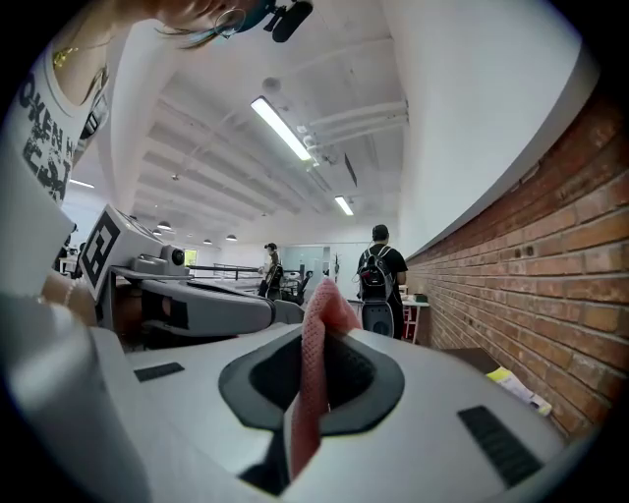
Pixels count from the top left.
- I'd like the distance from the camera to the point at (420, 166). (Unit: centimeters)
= 130
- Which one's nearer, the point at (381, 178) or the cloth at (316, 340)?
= cloth at (316, 340)
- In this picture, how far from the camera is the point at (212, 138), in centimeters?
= 207
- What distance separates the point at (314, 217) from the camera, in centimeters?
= 586
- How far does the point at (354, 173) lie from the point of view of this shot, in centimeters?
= 310
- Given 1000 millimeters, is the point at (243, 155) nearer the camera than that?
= No
